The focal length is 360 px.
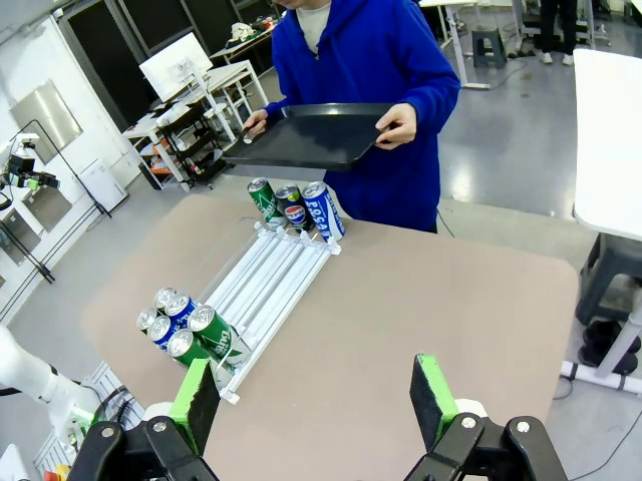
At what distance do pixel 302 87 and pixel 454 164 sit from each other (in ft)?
5.618

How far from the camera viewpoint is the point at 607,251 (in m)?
1.026

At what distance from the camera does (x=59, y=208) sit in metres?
3.536

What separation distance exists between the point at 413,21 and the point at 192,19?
4876 mm

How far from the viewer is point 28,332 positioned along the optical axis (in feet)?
9.153

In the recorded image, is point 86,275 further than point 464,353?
Yes

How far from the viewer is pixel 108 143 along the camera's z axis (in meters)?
3.854

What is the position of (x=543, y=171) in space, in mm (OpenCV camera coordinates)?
(1378, -490, 1956)

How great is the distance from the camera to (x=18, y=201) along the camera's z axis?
3090 mm

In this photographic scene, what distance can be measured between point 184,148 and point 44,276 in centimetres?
225.0

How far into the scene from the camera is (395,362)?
0.554 m

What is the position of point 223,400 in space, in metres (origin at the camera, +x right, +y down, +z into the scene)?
(-0.179, 0.271, 0.608)

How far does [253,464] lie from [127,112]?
463.6 centimetres

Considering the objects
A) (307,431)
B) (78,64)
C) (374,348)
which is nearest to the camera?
(307,431)

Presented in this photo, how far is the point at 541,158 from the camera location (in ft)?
6.689

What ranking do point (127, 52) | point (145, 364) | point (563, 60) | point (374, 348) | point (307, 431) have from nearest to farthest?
point (307, 431) < point (374, 348) < point (145, 364) < point (563, 60) < point (127, 52)

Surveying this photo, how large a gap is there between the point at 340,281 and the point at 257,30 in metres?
4.590

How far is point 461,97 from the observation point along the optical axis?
9.525ft

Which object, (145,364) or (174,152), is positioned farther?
(174,152)

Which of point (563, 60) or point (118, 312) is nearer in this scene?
point (118, 312)

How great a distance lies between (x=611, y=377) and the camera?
3.352ft

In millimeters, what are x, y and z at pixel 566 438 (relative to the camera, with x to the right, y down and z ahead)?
(905, 698, 1008)

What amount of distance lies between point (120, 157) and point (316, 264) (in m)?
4.317
